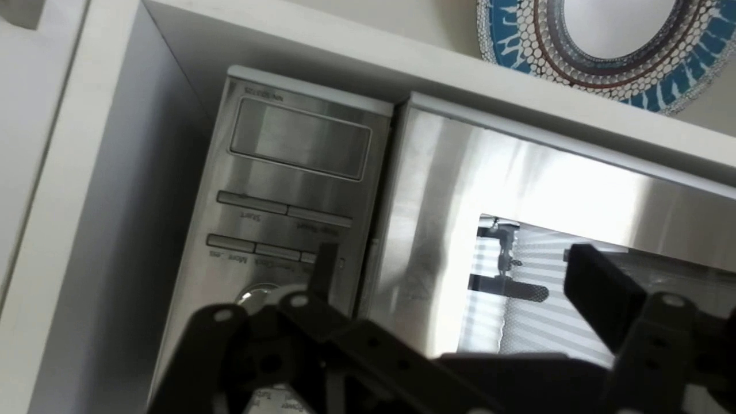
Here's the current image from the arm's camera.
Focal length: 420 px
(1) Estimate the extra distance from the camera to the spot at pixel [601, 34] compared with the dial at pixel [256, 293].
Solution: Roughly 41.0 cm farther from the camera.
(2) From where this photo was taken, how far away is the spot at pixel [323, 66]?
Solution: The spot at pixel [323, 66] sits about 22.5 cm away.
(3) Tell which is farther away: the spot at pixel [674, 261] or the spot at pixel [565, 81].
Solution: I think the spot at pixel [565, 81].
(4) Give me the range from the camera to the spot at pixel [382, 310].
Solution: Looks like 21.7 cm.
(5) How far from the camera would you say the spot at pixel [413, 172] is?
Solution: 22.6 cm or so.
